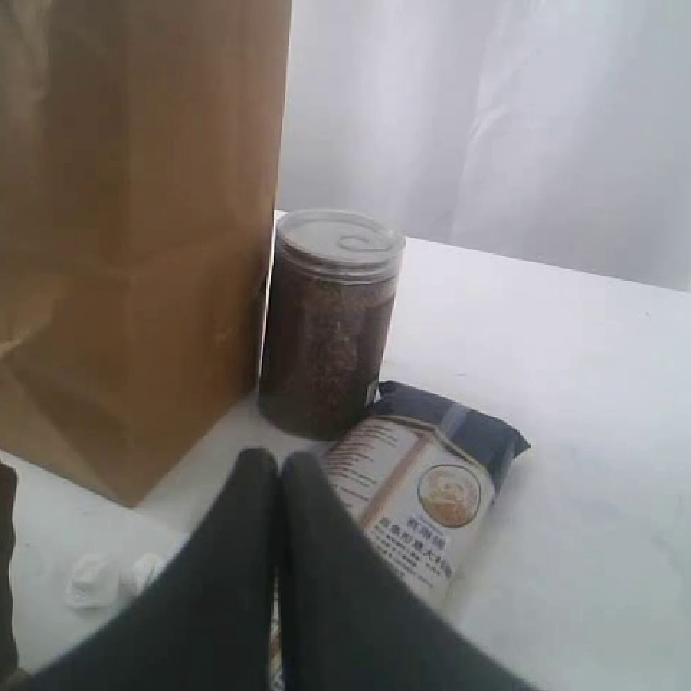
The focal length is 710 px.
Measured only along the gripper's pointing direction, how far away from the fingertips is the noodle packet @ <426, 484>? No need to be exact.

around 20 cm

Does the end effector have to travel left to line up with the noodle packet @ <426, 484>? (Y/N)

N

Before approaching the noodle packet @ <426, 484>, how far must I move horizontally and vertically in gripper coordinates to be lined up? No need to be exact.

8 cm right, 13 cm down

